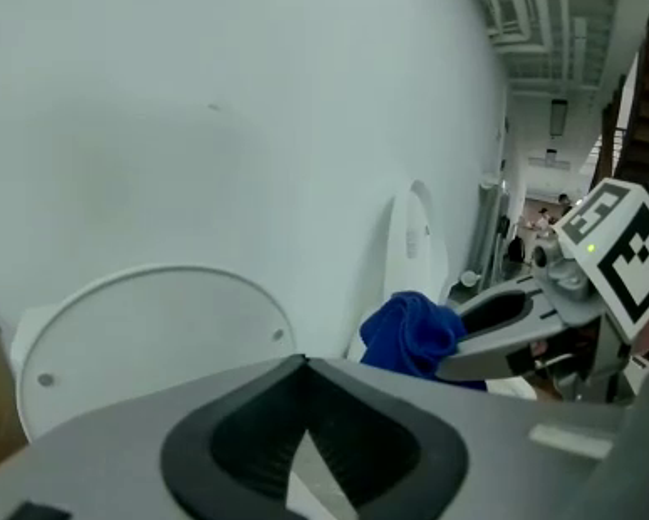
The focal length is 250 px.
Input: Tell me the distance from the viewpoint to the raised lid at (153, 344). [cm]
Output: 23cm
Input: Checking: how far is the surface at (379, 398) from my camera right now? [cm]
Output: 8cm
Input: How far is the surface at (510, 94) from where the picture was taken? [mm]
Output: 2282mm
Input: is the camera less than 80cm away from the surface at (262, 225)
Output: Yes
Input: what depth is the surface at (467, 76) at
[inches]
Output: 49in
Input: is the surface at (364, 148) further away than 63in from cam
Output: No
